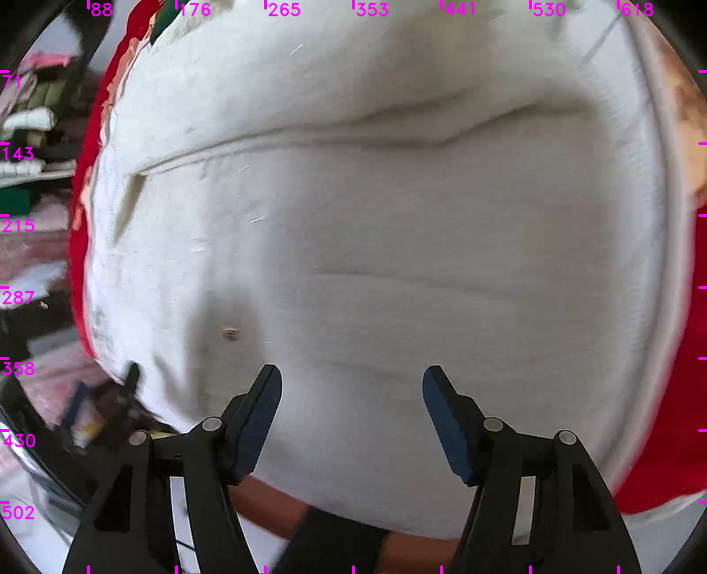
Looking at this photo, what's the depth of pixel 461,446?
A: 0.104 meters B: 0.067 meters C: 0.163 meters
B

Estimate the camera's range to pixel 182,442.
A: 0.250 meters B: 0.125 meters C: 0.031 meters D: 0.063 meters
D

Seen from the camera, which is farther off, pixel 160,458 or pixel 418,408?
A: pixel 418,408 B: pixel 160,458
A

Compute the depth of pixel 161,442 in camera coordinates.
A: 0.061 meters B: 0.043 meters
A

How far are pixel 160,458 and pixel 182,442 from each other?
0.009 meters

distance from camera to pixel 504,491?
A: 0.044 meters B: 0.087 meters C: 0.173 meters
A

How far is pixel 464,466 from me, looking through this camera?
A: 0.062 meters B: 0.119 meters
A

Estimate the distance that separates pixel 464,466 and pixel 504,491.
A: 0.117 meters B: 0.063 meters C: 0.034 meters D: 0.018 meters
D

